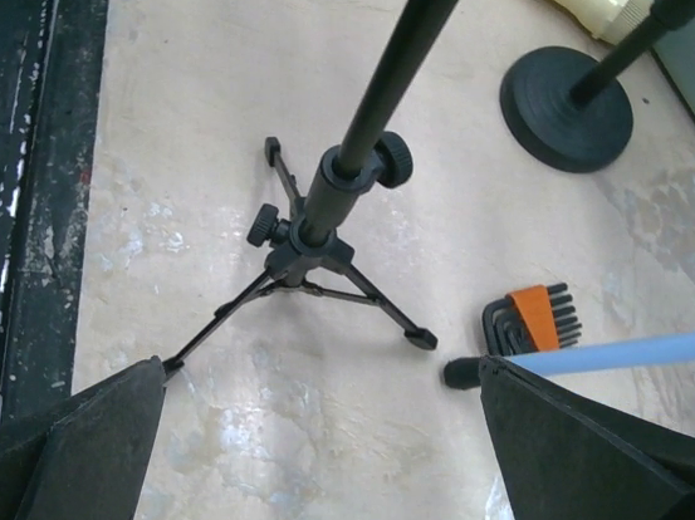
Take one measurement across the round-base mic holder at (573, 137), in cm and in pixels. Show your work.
Actual size ≈ 10.6 cm
Edge pixels: (517, 61), (615, 159)
Size in the image = sqrt((615 - 517)^2 + (159 - 61)^2) = 139 px
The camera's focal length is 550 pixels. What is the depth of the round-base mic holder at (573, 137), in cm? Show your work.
Distance from the camera = focal length * actual size / size in the image = 550 * 10.6 / 139 = 41.9 cm
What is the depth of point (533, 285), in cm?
37.8
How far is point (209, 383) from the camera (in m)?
0.313
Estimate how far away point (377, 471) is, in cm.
31.4
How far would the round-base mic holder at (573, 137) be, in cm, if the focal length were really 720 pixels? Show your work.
Distance from the camera = focal length * actual size / size in the image = 720 * 10.6 / 139 = 54.9 cm
